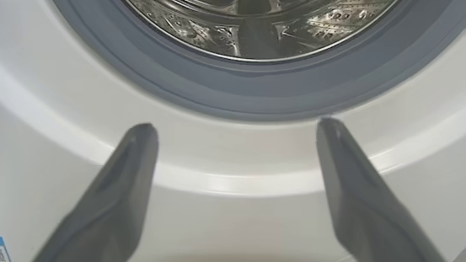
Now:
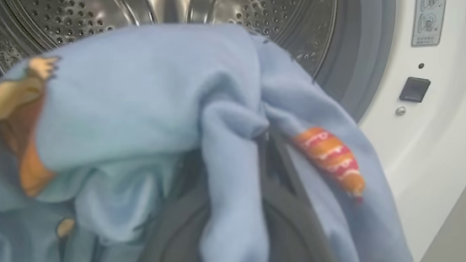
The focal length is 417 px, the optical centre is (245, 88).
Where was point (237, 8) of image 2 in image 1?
out of view
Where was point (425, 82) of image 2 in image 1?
out of view
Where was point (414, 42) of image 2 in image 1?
out of view
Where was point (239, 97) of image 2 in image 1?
moved
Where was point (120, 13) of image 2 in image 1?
out of view
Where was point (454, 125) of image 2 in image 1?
out of view
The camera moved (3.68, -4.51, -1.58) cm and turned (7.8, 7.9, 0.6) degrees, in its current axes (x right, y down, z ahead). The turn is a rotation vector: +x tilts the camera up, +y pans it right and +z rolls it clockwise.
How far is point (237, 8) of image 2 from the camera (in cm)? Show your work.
In image 1: out of view, so can't triangulate
Estimated depth ≈ 65.3 cm
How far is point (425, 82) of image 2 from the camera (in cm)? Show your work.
In image 1: out of view, so can't triangulate
Estimated depth ≈ 35.2 cm
